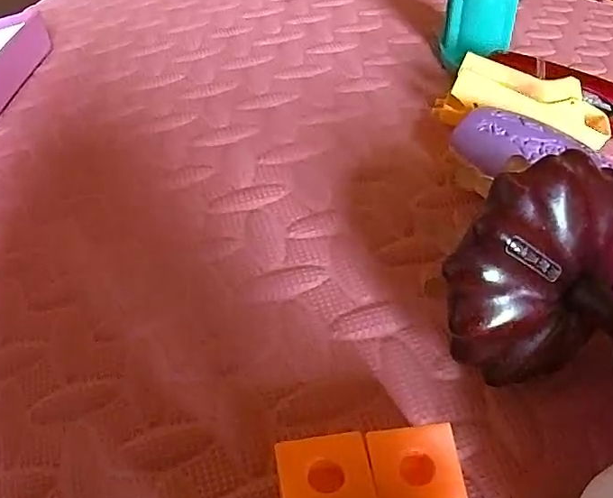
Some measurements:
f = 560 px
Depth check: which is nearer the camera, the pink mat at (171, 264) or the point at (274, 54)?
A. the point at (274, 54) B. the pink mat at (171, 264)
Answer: B
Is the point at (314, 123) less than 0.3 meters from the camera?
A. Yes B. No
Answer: A
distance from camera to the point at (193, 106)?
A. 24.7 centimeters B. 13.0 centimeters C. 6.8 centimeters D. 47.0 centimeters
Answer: A
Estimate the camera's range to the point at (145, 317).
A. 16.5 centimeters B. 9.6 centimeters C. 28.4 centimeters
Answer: A
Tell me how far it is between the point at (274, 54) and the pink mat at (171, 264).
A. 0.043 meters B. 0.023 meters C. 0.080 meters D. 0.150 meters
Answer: D
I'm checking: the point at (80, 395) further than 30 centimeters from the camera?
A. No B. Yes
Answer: A
